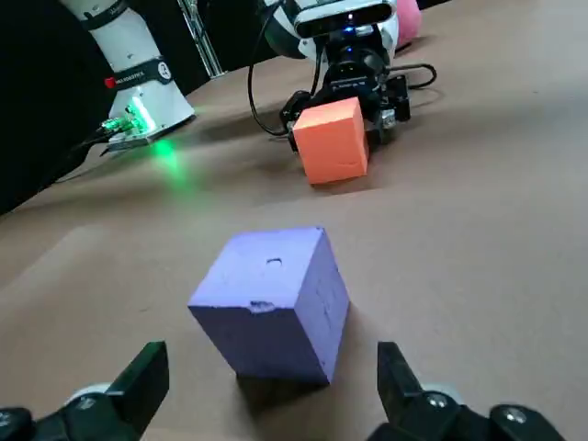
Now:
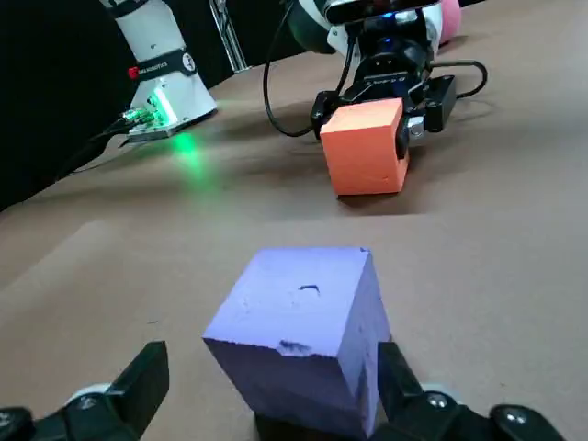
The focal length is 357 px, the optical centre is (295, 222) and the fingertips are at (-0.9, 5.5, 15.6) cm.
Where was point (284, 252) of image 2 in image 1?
[254, 233]
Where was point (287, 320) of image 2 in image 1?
[255, 285]
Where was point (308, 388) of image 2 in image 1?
[275, 340]
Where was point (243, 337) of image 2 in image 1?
[220, 302]
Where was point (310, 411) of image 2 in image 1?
[279, 362]
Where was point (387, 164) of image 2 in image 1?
[352, 153]
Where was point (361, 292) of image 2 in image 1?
[316, 261]
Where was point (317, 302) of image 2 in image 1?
[280, 271]
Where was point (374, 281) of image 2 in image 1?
[330, 253]
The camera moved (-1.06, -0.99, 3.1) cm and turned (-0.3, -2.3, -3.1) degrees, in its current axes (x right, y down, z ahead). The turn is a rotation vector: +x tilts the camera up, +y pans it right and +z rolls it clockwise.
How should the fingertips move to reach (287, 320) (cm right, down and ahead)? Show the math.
Match in image 1: (255, 285)
Lens distortion: small
With the camera's turn undone = (255, 285) rotated by (0.3, 2.3, 3.1) degrees = (266, 281)
Disparity in y = 281 - 320 = -39 px
Pixels from centre = 281 - 222 = 59 px
Depth = (focal length · move down - pixels from centre · move ahead) / disparity = (357 · (-0.99) - 59 · 3.1) / (-39) = (-353.43 - 182.9) / (-39) = -536.33 / (-39) = 13.8 cm
Right of the camera = (x - centre x) · depth / focal length = (287 - 295) · 13.8 / 357 = -0.3 cm
Down from the camera = (y - centre y) · depth / focal length = (320 - 222) · 13.8 / 357 = 3.8 cm
From the fingertips = (right, down, depth) - fingertips = (-0.3, 3.8, 13.8) - (-0.9, 5.5, 15.6) = (0.6, -1.7, -1.8) cm
Between the fingers? no
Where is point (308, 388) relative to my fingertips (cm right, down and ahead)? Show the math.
Match in image 1: (275, 340)
Lens distortion: small
With the camera's turn undone = (275, 340) rotated by (0.3, 2.3, 3.1) degrees = (283, 337)
Disparity in y = 337 - 388 = -51 px
Pixels from centre = 337 - 222 = 115 px
Depth = (focal length · move down - pixels from centre · move ahead) / disparity = (357 · (-0.99) - 115 · 3.1) / (-51) = (-353.43 - 356.5) / (-51) = -709.93 / (-51) = 13.9 cm
Right of the camera = (x - centre x) · depth / focal length = (308 - 295) · 13.9 / 357 = 0.5 cm
Down from the camera = (y - centre y) · depth / focal length = (388 - 222) · 13.9 / 357 = 6.5 cm
From the fingertips = (right, down, depth) - fingertips = (0.5, 6.5, 13.9) - (-0.9, 5.5, 15.6) = (1.4, 1.0, -1.7) cm
Between the fingers? yes
